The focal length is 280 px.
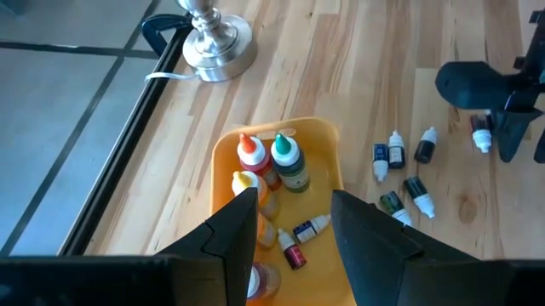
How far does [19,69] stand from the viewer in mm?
2302

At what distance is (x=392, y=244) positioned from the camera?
0.065 metres

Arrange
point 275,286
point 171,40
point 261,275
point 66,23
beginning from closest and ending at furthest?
point 261,275
point 275,286
point 171,40
point 66,23

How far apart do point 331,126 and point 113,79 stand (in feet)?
6.996

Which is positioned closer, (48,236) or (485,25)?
(485,25)

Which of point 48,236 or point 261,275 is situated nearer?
point 261,275

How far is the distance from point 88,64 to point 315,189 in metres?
2.441

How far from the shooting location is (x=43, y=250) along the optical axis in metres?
1.473

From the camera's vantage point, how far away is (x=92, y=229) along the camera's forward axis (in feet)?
1.317

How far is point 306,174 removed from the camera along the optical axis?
33.3 centimetres

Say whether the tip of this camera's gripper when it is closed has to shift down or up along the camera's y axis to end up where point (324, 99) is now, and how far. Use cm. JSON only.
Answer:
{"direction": "up", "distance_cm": 10.4}

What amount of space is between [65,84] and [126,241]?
2284mm

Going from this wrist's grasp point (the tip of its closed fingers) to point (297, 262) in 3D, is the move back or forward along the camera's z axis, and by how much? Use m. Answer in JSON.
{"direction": "forward", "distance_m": 0.203}

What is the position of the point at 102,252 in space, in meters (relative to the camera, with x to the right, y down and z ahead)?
(-0.243, 0.137, 0.387)

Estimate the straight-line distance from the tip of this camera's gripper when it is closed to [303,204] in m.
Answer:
0.246

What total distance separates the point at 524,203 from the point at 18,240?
7.079 ft

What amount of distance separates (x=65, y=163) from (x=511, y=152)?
2117mm

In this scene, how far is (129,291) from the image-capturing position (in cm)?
3.5

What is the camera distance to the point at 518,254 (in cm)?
28.1

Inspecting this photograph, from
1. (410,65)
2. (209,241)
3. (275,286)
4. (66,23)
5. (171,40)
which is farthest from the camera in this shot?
(66,23)

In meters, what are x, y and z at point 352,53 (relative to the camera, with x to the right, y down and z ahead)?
(0.125, -0.165, 0.443)

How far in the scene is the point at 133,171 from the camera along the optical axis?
0.436 metres

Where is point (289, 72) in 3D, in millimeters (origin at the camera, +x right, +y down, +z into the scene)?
(25, -136, 454)

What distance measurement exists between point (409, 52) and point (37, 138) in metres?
2.347

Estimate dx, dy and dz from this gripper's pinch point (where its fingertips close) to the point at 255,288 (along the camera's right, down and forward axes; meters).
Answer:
(-0.026, 0.098, 0.131)

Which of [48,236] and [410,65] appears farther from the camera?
[48,236]

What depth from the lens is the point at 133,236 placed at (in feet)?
1.270
